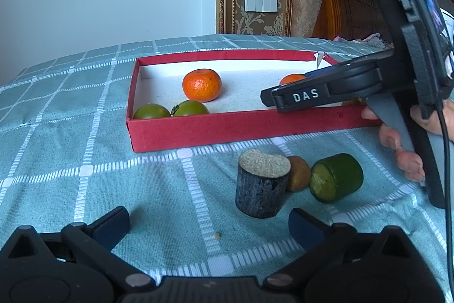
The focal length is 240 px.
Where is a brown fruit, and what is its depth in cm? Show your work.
Location: (299, 173)
Endpoints: (297, 191), (299, 156)
Apparent size = sqrt((299 - 297)^2 + (191 - 156)^2) = 35 px
True size: about 2.5 cm
Distance = focal length * true size / apparent size = 240 * 2.5 / 35 = 17.1 cm
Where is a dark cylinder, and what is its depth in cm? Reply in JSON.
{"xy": [262, 185], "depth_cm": 14.6}
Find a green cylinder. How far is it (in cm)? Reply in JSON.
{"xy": [336, 178], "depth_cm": 15.1}
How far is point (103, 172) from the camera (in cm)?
19.2
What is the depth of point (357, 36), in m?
1.164
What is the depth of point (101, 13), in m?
0.654
